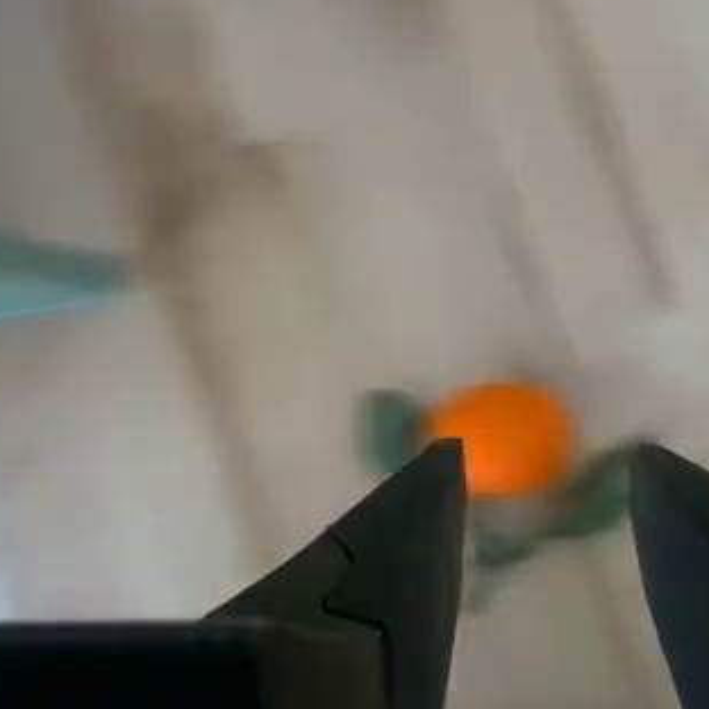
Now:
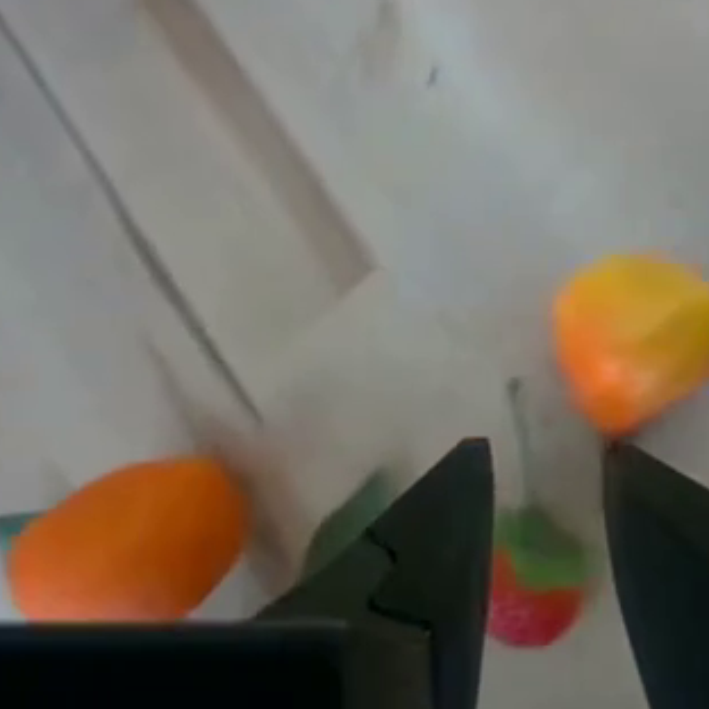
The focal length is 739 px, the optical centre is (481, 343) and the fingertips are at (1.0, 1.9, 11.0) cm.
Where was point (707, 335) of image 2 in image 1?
out of view
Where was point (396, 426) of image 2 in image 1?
[663, 406]
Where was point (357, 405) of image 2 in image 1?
[641, 387]
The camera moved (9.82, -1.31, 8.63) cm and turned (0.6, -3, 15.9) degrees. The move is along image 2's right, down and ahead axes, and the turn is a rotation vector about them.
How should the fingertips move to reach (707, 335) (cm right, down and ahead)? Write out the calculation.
In image 1: out of view, so can't triangulate
Depth by eye ≈ 12.7 cm
Right of the camera = (x - centre x) × depth / focal length = (707 - 481) × 12.7 / 739 = 3.9 cm
Down from the camera = (y - centre y) × depth / focal length = (335 - 343) × 12.7 / 739 = -0.1 cm
Offset = (right, down, depth) - fingertips = (3.9, -0.1, 12.7) - (1.0, 1.9, 11.0) = (2.9, -2.0, 1.7) cm
If I closed now, would that point be between the fingertips? no
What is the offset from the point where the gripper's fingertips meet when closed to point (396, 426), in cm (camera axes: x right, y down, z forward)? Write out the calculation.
In image 1: (663, 406)
Lens distortion: small
With the camera's turn undone = (663, 406) rotated by (-0.6, 3, -15.9) degrees = (716, 356)
Parallax in x = 716 - 396 = 320 px
Pixels from centre = 716 - 481 = 235 px
Depth = (focal length × move right - pixels from centre × move ahead) / parallax = (739 × 9.82 - 235 × 8.63) / 320 = (7256.98 - 2028.05) / 320 = 5228.93 / 320 = 16.3 cm
Right of the camera = (x - centre x) × depth / focal length = (396 - 481) × 16.3 / 739 = -1.9 cm
Down from the camera = (y - centre y) × depth / focal length = (426 - 343) × 16.3 / 739 = 1.8 cm
Offset = (right, down, depth) - fingertips = (-1.9, 1.8, 16.3) - (1.0, 1.9, 11.0) = (-2.9, -0.1, 5.3) cm
If I closed now, would that point be between the fingertips? no
